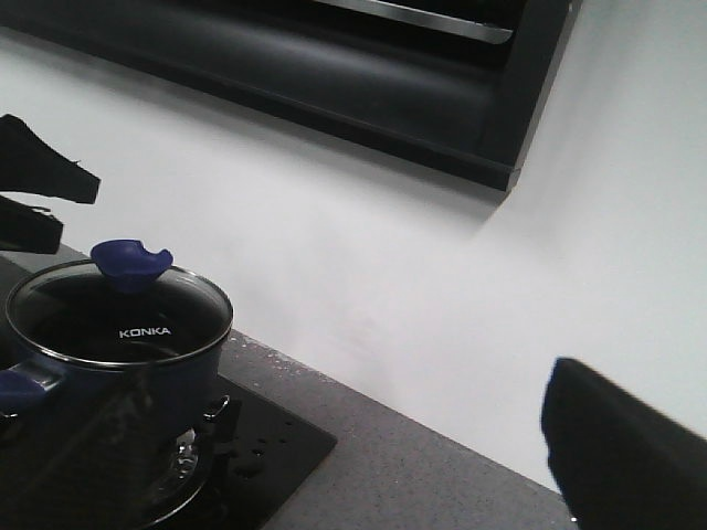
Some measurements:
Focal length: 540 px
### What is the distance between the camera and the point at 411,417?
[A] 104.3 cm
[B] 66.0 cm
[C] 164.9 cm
[B]

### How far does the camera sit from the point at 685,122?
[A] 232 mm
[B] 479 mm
[B]

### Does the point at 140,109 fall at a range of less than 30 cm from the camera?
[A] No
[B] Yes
[A]

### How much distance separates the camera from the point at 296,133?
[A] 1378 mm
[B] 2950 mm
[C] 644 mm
[C]

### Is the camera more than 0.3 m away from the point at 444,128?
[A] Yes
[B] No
[A]

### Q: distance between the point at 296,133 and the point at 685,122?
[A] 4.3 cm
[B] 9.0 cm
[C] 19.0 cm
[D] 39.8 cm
[D]

